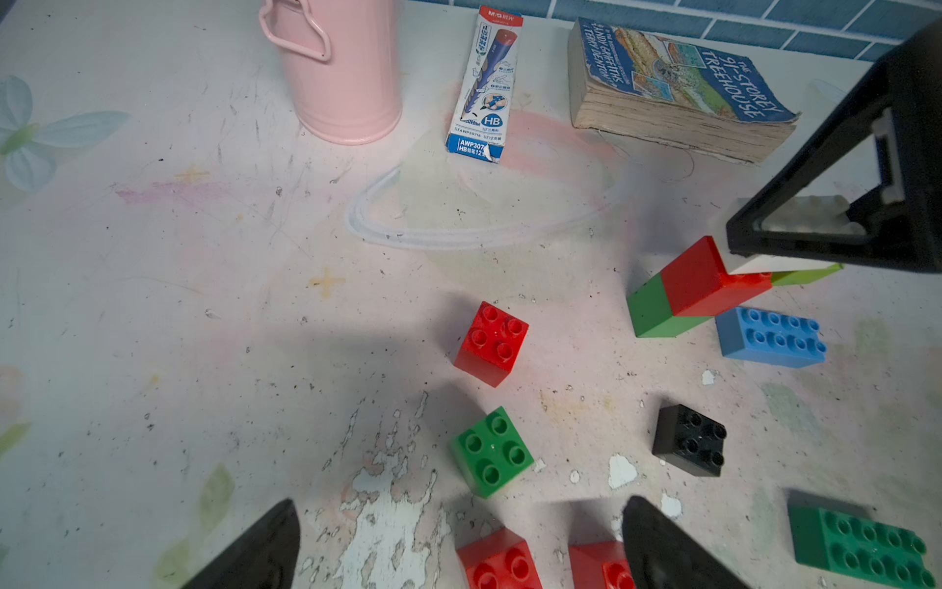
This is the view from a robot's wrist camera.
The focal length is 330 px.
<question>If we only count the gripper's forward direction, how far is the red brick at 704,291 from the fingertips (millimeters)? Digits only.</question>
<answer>115</answer>
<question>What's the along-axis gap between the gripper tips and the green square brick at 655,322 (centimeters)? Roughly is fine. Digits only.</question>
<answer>14</answer>
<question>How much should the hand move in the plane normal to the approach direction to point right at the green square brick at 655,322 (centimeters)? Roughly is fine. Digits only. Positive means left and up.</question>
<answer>(-14, -2)</answer>
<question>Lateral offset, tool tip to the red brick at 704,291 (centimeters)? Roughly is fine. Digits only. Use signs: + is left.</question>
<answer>-14</answer>
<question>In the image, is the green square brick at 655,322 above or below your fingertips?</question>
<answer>above</answer>
